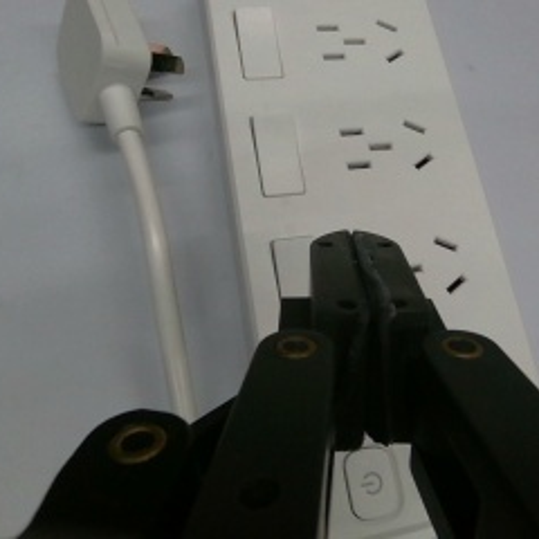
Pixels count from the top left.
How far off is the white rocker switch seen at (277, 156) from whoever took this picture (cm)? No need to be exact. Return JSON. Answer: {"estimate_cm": 16}
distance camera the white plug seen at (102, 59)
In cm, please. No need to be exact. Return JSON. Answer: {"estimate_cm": 15}
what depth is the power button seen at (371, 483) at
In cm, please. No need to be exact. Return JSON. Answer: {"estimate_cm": 13}
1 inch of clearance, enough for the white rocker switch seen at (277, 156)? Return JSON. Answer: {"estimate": true}
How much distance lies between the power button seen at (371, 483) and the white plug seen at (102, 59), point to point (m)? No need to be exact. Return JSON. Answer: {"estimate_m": 0.15}
